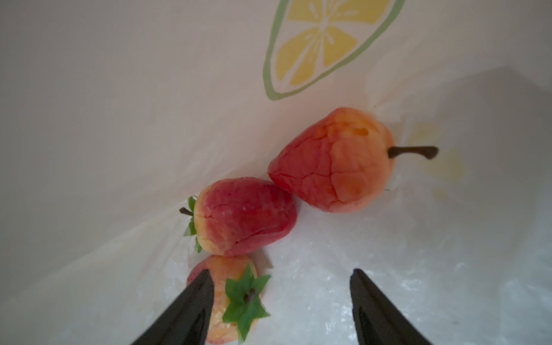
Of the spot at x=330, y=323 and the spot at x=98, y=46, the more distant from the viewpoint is the spot at x=98, y=46.
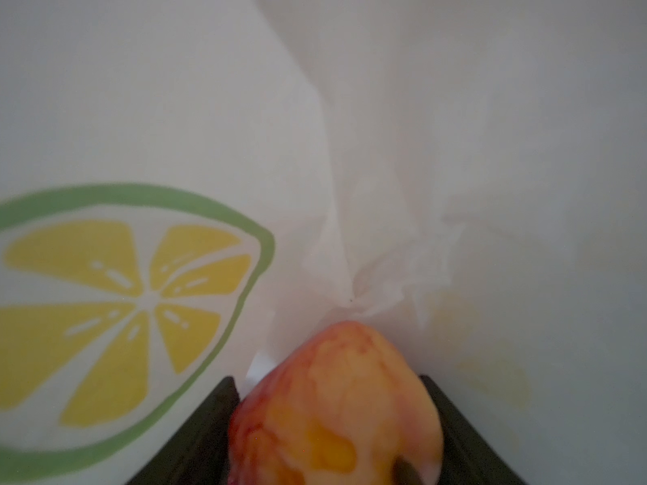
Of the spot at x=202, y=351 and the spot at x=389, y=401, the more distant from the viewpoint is the spot at x=202, y=351.
